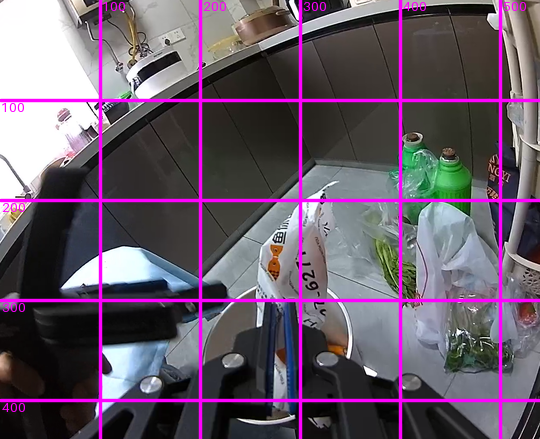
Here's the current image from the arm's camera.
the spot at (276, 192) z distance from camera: 57 in
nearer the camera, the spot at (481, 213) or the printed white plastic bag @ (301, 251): The printed white plastic bag @ (301, 251)
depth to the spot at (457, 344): 19 in
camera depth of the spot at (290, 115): 54 in
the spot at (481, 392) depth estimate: 16 in
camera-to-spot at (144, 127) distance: 36 in
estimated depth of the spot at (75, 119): 38 in
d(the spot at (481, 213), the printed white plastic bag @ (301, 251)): 41 in
